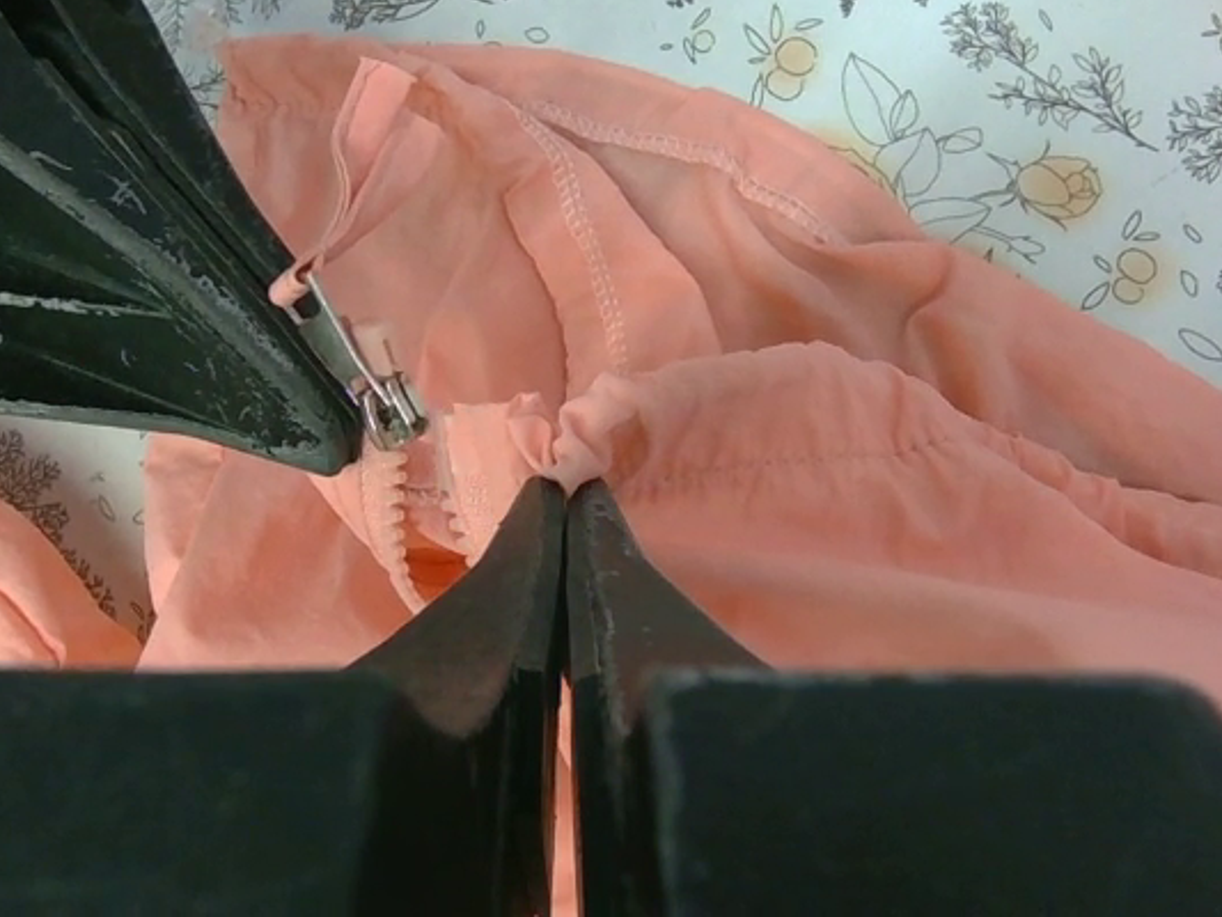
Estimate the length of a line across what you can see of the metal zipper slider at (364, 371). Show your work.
Physical span ≈ 3.1 cm
Edges: (307, 283), (410, 441)
Apparent span = √((410 − 307)² + (441 − 283)²) = 189 px
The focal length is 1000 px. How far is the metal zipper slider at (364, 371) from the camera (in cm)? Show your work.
Distance = focal length × physical span / apparent span = 1000 × 3.1 / 189 = 16.4 cm
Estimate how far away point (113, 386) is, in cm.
17.2
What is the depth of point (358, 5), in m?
0.280
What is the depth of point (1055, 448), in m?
0.220
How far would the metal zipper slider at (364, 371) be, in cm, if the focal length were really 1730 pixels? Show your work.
Distance = focal length × physical span / apparent span = 1730 × 3.1 / 189 = 28.4 cm
